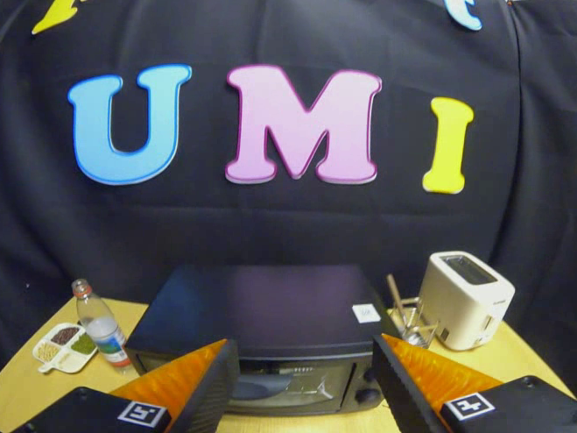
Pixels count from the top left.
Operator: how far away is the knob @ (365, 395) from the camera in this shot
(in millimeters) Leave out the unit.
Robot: 298
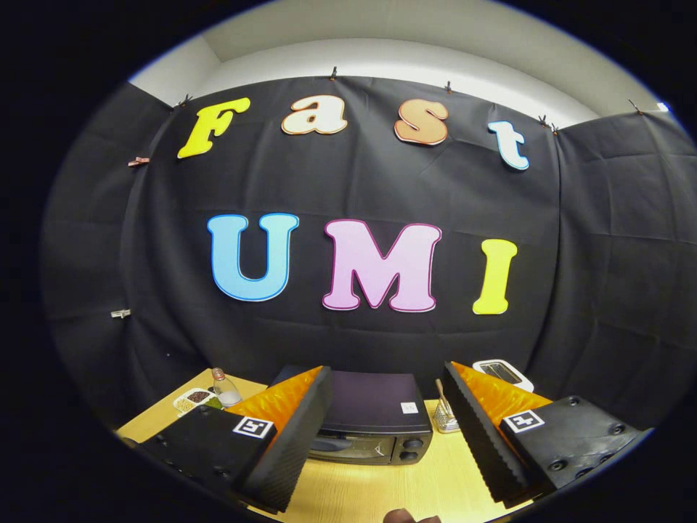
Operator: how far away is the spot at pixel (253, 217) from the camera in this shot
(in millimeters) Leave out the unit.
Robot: 726
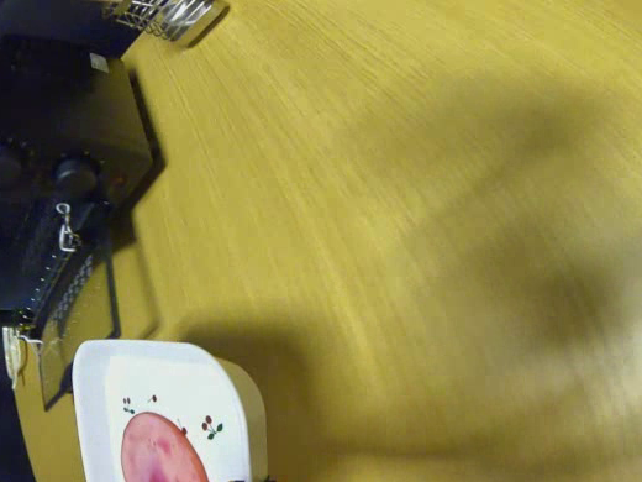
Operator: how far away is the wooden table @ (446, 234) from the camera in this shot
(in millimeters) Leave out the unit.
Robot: 188
